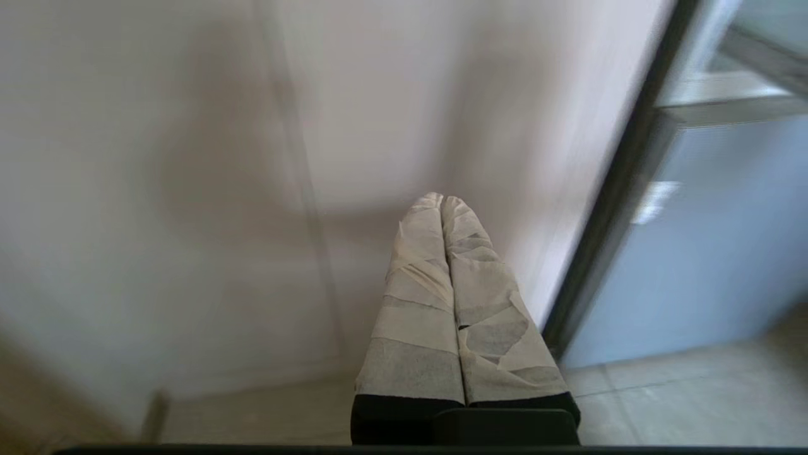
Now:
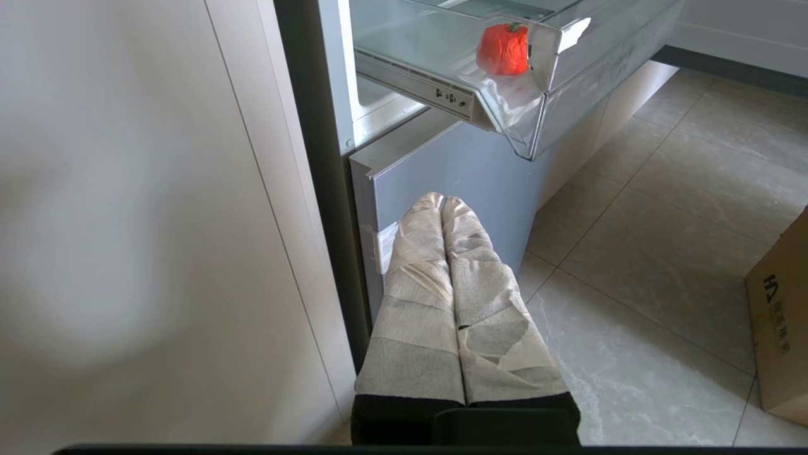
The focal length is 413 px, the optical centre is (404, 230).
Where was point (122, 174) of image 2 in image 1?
[402, 69]
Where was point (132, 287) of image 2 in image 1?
[373, 157]
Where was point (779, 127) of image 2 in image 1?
out of view
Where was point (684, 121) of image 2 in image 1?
out of view
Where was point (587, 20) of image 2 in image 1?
out of view
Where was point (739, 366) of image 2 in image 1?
out of view
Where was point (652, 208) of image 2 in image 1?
out of view
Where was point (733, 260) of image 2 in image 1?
out of view
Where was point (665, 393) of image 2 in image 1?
out of view
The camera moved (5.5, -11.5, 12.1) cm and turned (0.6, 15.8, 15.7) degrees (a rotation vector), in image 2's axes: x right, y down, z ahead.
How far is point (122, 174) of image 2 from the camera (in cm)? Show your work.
In image 1: (402, 69)
Lens distortion: small
Without the rotation = (402, 69) rotated by (-0.6, -15.8, -15.7) degrees = (240, 88)
Shift in x = 240 - 122 = 118 px
Pixels from centre = 240 - 404 = -164 px
Depth = (focal length * move right - pixels from centre * move ahead) / shift = (413 * 5.5 - (-164) * 12.1) / 118 = (2271.5 - (-1984.4)) / 118 = 4255.9 / 118 = 36.1 cm
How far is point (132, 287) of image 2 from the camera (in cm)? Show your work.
In image 1: (373, 157)
Lens distortion: small
Without the rotation = (373, 157) rotated by (-0.6, -15.8, -15.7) degrees = (235, 185)
Shift in x = 235 - 132 = 103 px
Pixels from centre = 235 - 404 = -169 px
Depth = (focal length * move right - pixels from centre * move ahead) / shift = (413 * 5.5 - (-169) * 12.1) / 103 = (2271.5 - (-2044.9)) / 103 = 4316.4 / 103 = 41.9 cm
